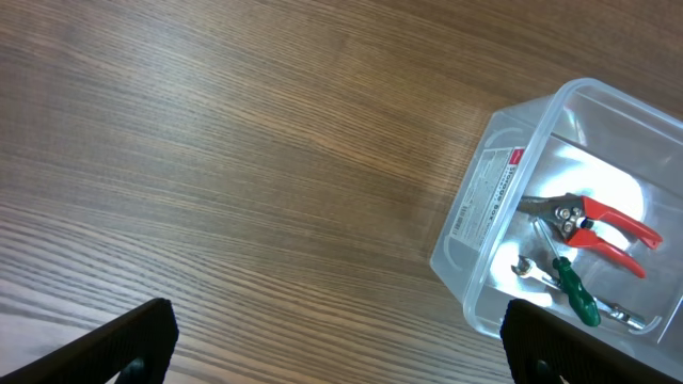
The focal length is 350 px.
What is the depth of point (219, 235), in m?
0.301
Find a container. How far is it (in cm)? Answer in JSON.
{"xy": [582, 142], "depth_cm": 33.6}
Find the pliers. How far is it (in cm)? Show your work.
Pixel: (570, 211)
Endpoints: (579, 246), (599, 203)
Size in the image = sqrt((599 - 579)^2 + (246 - 203)^2) = 47 px
Physical size ≈ 4.6 cm
Distance from the camera = focal length * physical size / size in the image = 350 * 4.6 / 47 = 34.3 cm
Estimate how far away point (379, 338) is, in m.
0.335
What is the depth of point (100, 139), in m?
0.279
